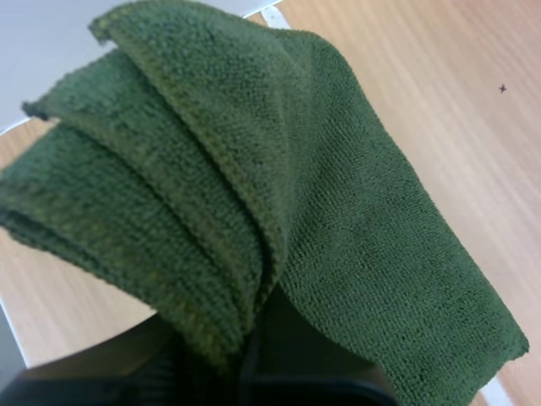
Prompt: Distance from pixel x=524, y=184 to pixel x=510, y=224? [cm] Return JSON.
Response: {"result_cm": 2.6}

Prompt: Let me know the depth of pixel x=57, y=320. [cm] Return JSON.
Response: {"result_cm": 18.8}

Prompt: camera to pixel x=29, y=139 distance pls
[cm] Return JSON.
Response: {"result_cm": 19.8}

